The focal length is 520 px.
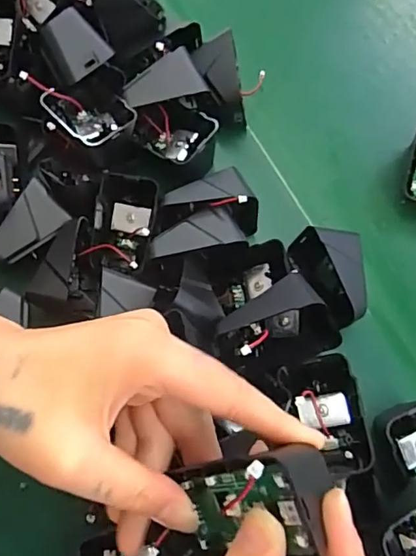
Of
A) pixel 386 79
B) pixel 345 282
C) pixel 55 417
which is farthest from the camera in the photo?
pixel 386 79

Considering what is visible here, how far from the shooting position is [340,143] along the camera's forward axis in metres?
0.427

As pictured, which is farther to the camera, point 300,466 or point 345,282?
point 345,282

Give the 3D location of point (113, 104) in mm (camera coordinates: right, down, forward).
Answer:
(-70, -126, 377)

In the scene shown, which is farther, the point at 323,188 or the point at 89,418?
the point at 323,188

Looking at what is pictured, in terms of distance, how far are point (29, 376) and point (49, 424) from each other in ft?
0.070

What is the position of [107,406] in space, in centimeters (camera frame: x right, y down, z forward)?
(-3.9, 4.9, 19.6)

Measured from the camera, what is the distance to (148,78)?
0.380 m

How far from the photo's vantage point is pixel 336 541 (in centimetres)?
18.3

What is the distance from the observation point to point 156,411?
0.222 m

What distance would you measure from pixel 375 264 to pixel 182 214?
0.156 m

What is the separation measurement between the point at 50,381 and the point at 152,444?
0.060 m

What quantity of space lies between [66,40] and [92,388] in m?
0.264

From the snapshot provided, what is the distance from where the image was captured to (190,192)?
0.365 m

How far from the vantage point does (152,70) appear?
382 mm

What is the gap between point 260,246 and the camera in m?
0.348

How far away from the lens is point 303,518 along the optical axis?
179 millimetres

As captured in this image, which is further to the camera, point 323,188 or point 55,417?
point 323,188

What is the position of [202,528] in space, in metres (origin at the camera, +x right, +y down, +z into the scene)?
(-0.003, 0.105, 0.216)

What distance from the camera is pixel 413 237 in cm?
40.4

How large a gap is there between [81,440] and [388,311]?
27.6 cm

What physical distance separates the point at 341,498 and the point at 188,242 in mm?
192

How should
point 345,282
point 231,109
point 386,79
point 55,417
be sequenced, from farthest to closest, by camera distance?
point 386,79
point 231,109
point 345,282
point 55,417
